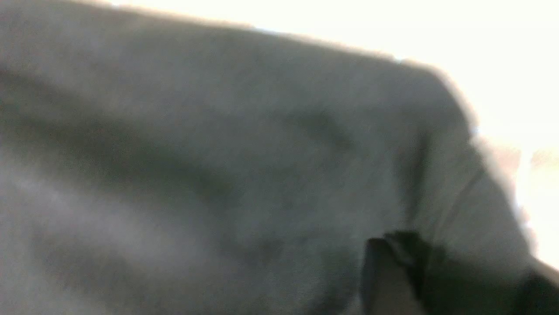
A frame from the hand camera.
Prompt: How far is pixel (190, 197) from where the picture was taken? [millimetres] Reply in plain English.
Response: In this image, the depth of pixel (190, 197) is roughly 147 millimeters.

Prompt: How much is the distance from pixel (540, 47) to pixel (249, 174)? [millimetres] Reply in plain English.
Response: Between pixel (540, 47) and pixel (249, 174), the distance is 108 millimeters.

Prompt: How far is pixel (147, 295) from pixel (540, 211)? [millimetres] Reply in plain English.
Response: The segment joining pixel (147, 295) and pixel (540, 211) has a length of 149 millimeters.

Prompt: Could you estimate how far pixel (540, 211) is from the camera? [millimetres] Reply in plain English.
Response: Looking through the camera, pixel (540, 211) is about 147 millimeters away.

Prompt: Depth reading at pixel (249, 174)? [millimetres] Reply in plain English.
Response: Pixel (249, 174) sits 147 millimeters from the camera.

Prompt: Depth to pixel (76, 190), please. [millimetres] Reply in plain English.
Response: From the lens, pixel (76, 190) is about 146 millimeters away.

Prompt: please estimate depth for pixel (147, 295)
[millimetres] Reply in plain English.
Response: The distance from the camera to pixel (147, 295) is 148 millimeters.

